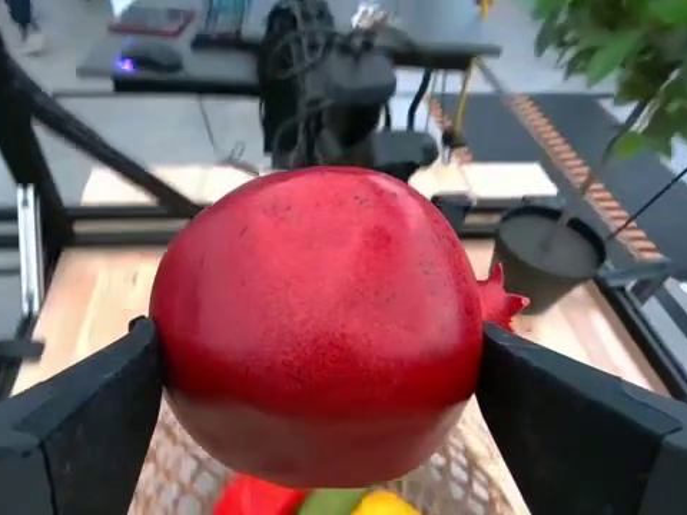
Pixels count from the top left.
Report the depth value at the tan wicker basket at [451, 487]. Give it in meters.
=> Approx. 0.403 meters.
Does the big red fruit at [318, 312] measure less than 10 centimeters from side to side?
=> Yes.
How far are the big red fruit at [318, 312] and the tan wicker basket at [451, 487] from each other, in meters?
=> Approx. 0.397 meters.
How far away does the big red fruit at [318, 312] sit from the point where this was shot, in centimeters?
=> Approx. 8.5 centimeters.
